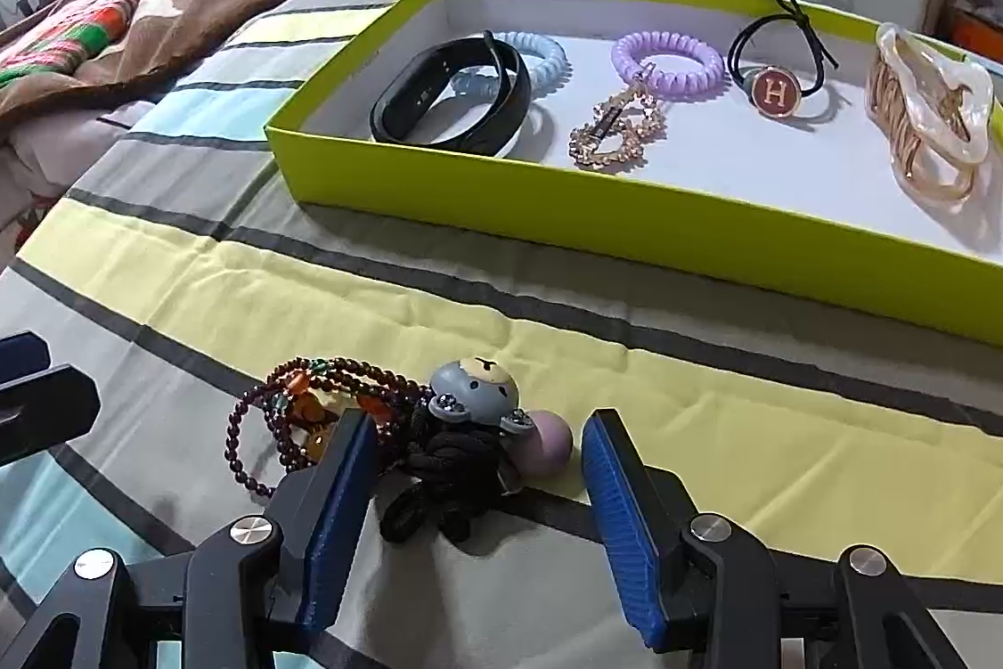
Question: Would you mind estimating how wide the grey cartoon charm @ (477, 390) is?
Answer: 0.8 in.

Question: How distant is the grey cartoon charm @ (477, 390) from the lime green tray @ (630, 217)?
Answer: 2.5 in.

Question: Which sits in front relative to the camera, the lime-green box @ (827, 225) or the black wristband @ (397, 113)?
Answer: The lime-green box.

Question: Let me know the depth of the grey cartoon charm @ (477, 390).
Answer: 4.6 in.

